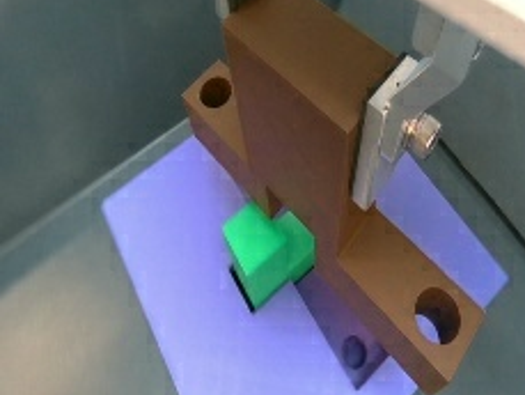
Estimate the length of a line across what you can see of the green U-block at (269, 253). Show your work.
Physical size ≈ 5.7 cm
Edge pixels: (240, 211), (288, 279)
Size in pixels = √((288 - 240)² + (279 - 211)²) = 83 px
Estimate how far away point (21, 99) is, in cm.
29.1
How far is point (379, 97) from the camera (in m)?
0.109
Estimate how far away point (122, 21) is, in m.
0.313
